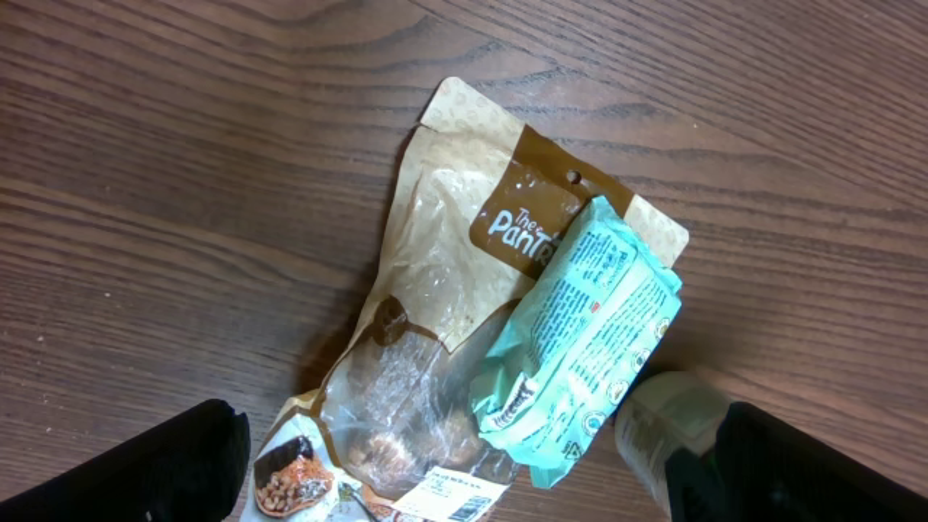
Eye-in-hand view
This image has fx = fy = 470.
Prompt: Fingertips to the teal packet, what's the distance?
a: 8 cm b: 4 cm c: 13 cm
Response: c

